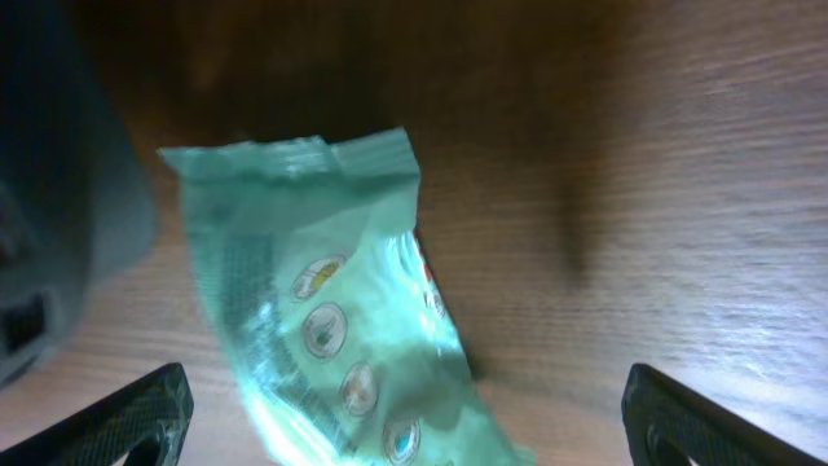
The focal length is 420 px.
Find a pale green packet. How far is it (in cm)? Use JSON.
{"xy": [357, 360], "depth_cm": 10.5}
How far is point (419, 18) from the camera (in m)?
0.10
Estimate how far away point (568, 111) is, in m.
0.10
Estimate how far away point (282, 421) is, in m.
0.09
